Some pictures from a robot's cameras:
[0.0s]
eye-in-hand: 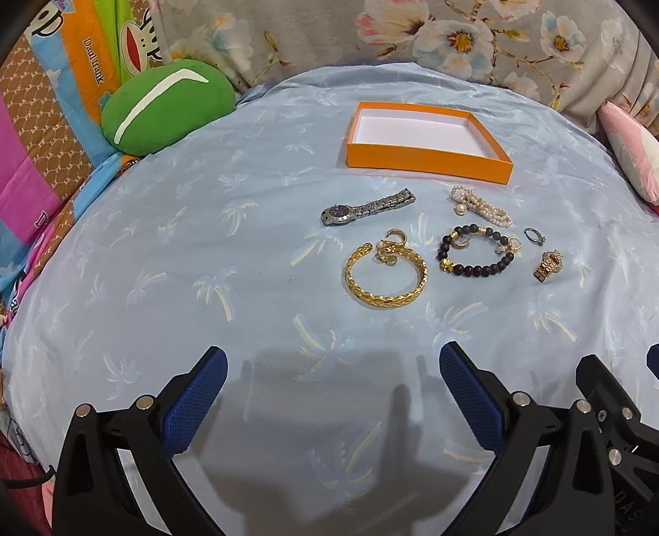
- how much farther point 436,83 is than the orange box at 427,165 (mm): 177
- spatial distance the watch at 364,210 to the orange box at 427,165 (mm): 111
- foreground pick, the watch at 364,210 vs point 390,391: point 390,391
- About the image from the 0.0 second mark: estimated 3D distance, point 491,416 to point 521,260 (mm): 179
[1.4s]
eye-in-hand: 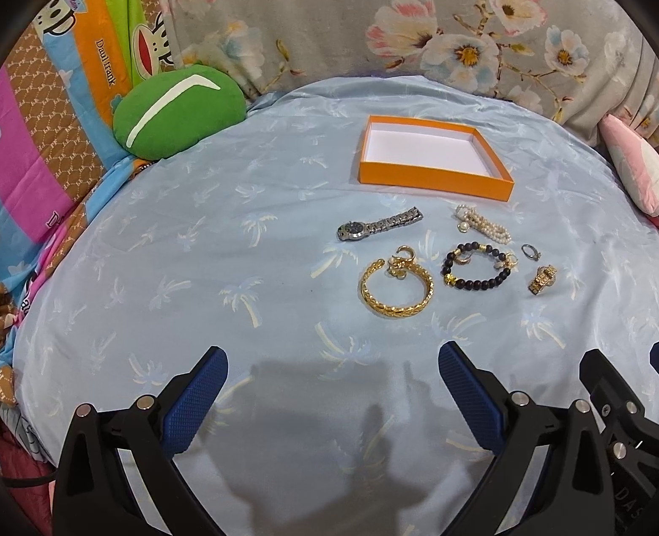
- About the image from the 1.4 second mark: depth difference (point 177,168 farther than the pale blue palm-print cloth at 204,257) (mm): 173
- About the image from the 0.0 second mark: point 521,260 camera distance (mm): 183
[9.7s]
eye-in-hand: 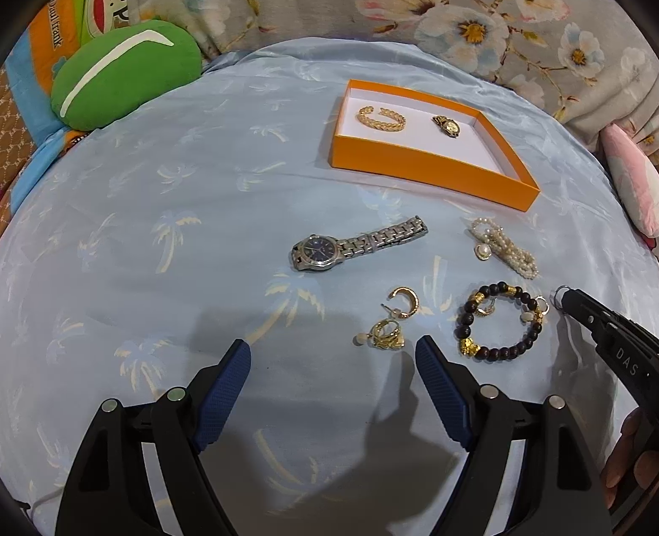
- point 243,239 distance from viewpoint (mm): 159
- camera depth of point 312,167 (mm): 209
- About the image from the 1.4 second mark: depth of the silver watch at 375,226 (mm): 255
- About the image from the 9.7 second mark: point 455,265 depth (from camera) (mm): 159
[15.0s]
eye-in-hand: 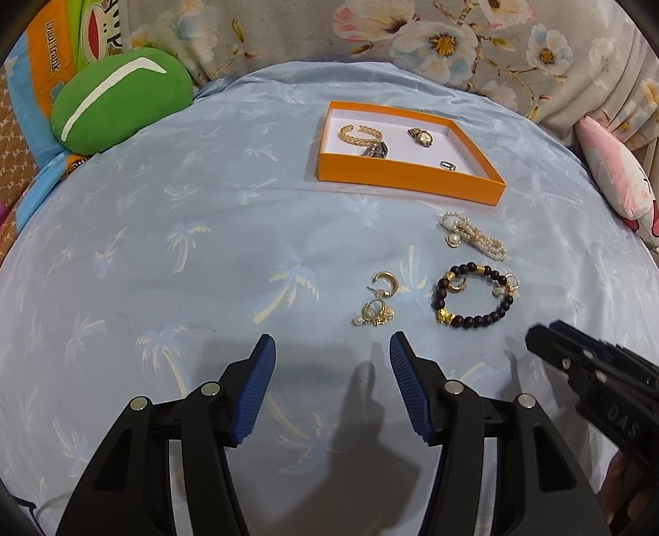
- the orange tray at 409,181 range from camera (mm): 240
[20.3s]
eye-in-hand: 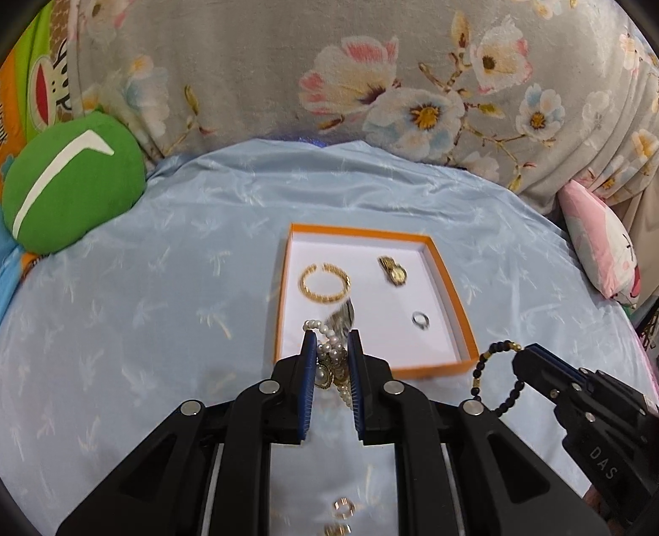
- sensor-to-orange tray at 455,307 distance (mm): 288
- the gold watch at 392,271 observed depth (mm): 331
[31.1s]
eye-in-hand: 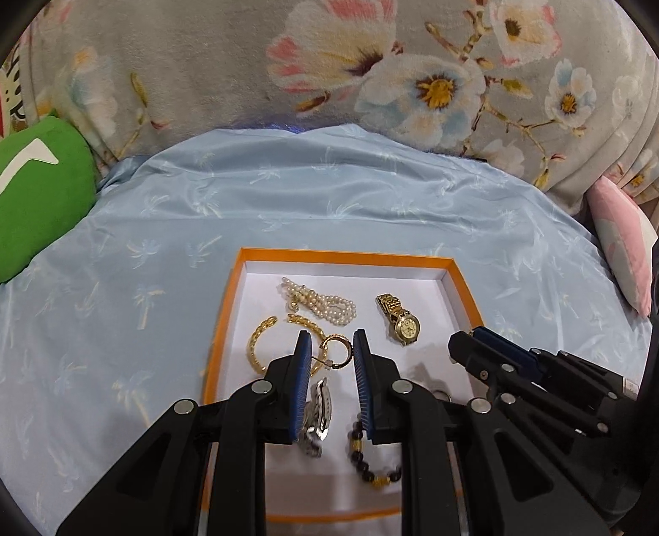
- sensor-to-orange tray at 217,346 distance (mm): 159
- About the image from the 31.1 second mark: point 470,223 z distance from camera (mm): 327
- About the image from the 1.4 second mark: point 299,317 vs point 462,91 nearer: point 299,317
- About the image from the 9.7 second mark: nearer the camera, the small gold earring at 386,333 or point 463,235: small gold earring at 386,333
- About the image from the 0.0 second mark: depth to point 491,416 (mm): 60
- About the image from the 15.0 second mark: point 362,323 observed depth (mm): 153
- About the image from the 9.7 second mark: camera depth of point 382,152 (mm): 192
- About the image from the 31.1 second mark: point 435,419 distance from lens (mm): 60
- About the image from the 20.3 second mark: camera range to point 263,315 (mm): 276
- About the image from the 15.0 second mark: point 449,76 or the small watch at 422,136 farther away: point 449,76
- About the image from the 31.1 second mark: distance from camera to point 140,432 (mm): 121
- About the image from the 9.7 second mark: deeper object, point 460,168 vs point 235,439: point 460,168
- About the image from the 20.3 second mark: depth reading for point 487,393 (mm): 225
